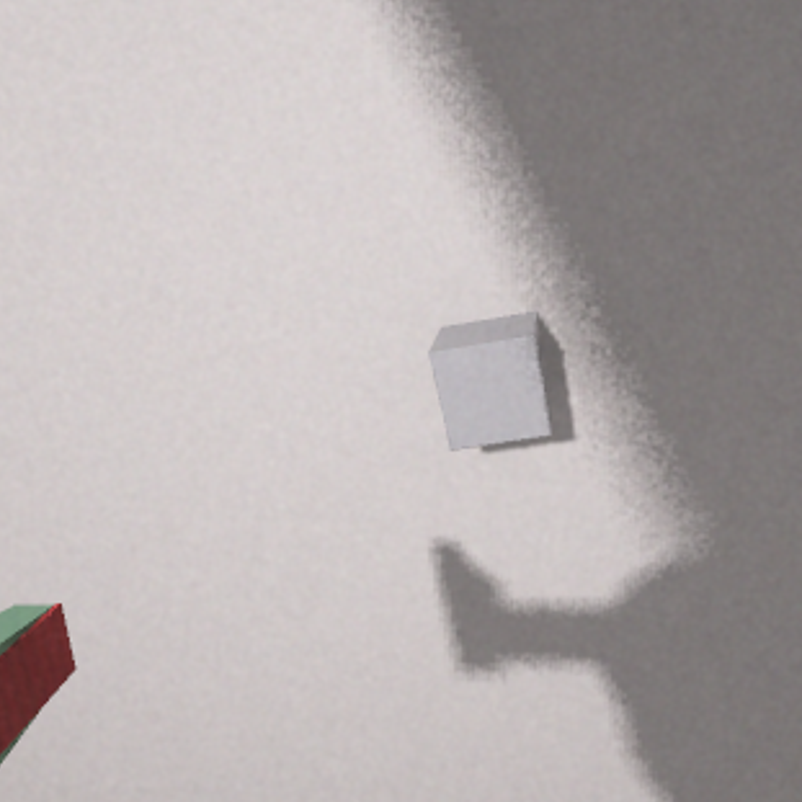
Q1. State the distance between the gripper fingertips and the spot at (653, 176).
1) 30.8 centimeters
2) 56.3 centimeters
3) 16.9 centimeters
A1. 3

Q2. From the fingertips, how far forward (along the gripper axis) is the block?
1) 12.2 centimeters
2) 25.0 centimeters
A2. 1

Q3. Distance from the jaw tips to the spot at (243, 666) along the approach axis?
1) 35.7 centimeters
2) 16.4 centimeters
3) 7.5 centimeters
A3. 2

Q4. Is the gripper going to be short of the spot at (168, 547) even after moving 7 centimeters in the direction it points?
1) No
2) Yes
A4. 2

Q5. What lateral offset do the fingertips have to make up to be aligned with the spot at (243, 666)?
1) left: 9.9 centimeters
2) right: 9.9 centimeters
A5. 1

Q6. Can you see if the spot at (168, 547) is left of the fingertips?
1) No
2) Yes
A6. 2

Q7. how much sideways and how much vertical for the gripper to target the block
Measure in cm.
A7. Right: 0.2 centimeters, up: 0.6 centimeters

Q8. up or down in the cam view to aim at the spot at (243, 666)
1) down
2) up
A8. 1

